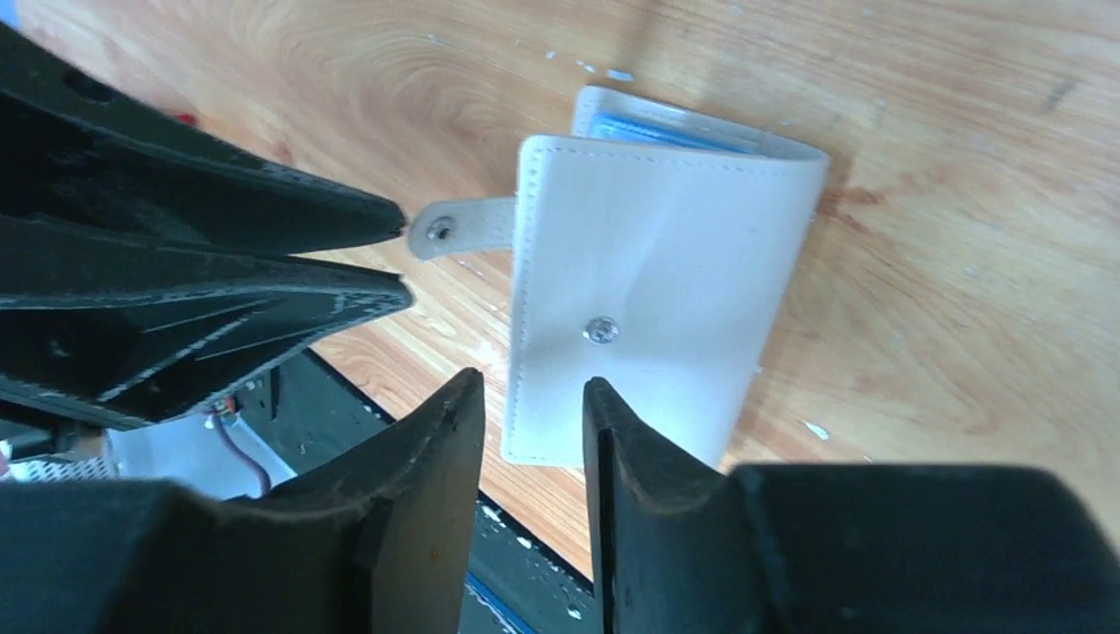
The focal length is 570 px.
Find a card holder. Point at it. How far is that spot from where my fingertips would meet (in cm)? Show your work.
Where the fingertips would meet: pixel (531, 382), depth ≈ 14.9 cm
Card holder: pixel (651, 230), depth ≈ 14.0 cm
Ahead = object depth - fingertip depth = 14.0 - 14.9 = -0.9 cm
Right of the fingertips ≈ 3.0 cm
Down from the fingertips ≈ -3.9 cm
Distance = sqrt(ahead^2 + right^2 + down^2) = sqrt((-0.9)^2 + 3.0^2 + (-3.9)^2) = 5.0 cm
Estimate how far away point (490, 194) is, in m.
0.22
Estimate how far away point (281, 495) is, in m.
0.07
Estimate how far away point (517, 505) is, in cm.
27.9
